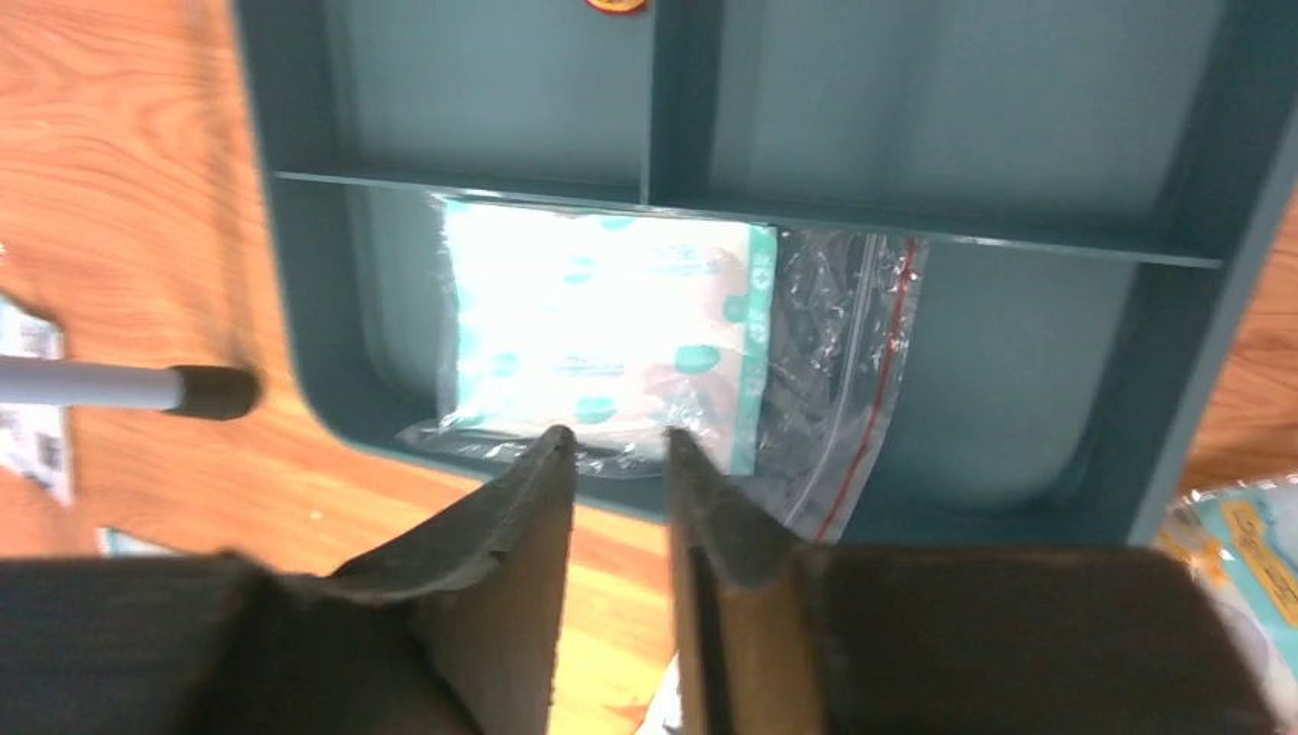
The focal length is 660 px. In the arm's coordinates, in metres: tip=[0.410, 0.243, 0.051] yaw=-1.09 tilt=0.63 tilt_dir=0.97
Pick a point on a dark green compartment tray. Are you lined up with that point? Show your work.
Dark green compartment tray: at (1052, 133)
Going straight down, the gripper lands at: (651, 403)
Gap right in the image ~ 0.083 m
Gap up in the image ~ 0.066 m
Image right, in the arm's axes = (cos(yaw), sin(yaw)) = (cos(-1.09), sin(-1.09)) = (0.462, -0.887)
Image up, in the arm's axes = (-sin(yaw), cos(yaw)) = (0.887, 0.462)
Move = gap right * image right + gap up * image up = 0.083 * (0.462, -0.887) + 0.066 * (0.887, 0.462) = (0.097, -0.043) m
New position = tip + move = (0.410, 0.243) + (0.097, -0.043) = (0.507, 0.200) m
Distance to move = sqrt(0.097**2 + (-0.043)**2) = 0.106 m
Lined up (within 0.02 m)? 0.106 >= 0.02, so no
